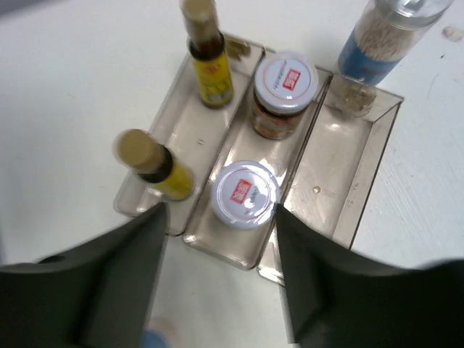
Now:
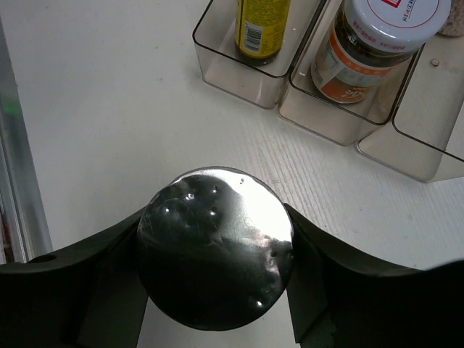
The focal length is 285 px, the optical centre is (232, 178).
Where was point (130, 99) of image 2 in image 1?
[82, 231]
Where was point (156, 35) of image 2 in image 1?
[101, 177]
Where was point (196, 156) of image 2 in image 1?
hidden
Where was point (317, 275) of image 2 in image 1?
on the gripper
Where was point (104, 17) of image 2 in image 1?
[61, 163]
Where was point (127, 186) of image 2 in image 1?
hidden
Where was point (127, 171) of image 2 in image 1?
hidden
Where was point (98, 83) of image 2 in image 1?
[57, 218]
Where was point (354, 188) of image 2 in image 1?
[254, 296]
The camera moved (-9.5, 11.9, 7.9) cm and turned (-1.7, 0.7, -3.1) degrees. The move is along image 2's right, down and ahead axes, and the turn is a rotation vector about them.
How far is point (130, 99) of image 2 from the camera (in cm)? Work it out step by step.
Match in image 1: (82, 231)
Lens distortion: small
With the camera's turn undone = (82, 231) rotated by (1.7, -0.7, 3.1) degrees = (76, 214)
Disparity in y = 214 − 99 = 115 px
Pixels from centre = 214 − 178 = 36 px
Depth = (focal length × move down − pixels from centre × move ahead) / disparity = (285 × 11.9 − 36 × 7.9) / 115 = (3391.5 − 284.4) / 115 = 3107.1 / 115 = 27.0 cm
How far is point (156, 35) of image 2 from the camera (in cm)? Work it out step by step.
Match in image 1: (101, 177)
Lens distortion: small
With the camera's turn undone = (101, 177) rotated by (1.7, -0.7, 3.1) degrees = (97, 161)
Disparity in y = 161 − 35 = 126 px
Pixels from centre = 161 − 178 = -17 px
Depth = (focal length × move down − pixels from centre × move ahead) / disparity = (285 × 11.9 − (-17) × 7.9) / 126 = (3391.5 − (-134.3)) / 126 = 3525.8 / 126 = 28.0 cm
